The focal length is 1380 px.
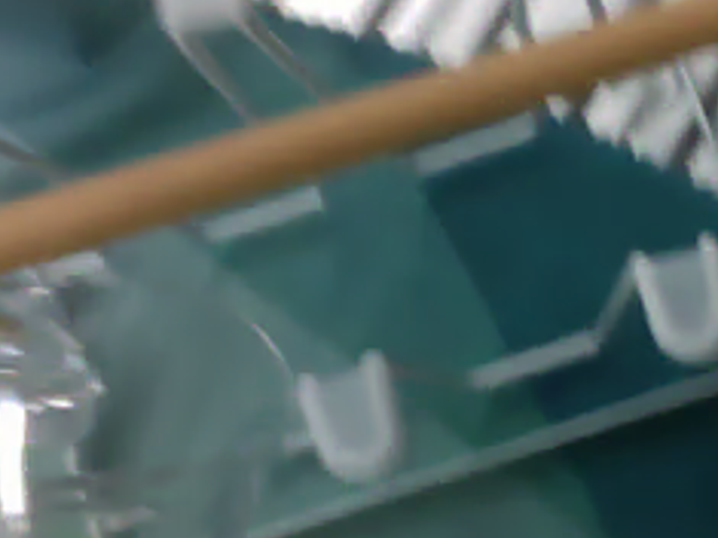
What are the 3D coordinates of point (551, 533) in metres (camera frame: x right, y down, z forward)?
(0.061, 0.085, 0.440)

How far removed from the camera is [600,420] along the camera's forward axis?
44.0cm

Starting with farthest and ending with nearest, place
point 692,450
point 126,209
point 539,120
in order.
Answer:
point 539,120 → point 692,450 → point 126,209

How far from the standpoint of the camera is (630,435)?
44.0 centimetres

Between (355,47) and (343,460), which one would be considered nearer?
(343,460)

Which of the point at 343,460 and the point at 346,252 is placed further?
the point at 346,252

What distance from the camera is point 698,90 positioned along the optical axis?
0.458 meters

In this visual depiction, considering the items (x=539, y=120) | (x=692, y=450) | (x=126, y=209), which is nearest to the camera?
(x=126, y=209)

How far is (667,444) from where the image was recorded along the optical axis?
0.437 meters

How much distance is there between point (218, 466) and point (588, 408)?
0.402ft

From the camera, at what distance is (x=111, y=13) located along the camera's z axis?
0.489m

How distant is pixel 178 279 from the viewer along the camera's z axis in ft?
1.575

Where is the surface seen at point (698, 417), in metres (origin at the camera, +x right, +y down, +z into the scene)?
(0.109, 0.048, 0.436)

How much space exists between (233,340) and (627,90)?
0.158 metres

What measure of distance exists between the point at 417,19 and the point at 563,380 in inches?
5.41

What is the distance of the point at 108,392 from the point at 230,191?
20.4 centimetres

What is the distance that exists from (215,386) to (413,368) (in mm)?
67

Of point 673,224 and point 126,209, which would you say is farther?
point 673,224

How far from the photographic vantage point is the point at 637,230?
451mm

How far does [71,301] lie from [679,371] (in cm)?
20.6

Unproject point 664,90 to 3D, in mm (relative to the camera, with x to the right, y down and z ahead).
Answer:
(104, -61, 461)

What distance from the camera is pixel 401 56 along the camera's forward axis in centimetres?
47.6

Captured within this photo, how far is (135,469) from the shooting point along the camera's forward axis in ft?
1.543
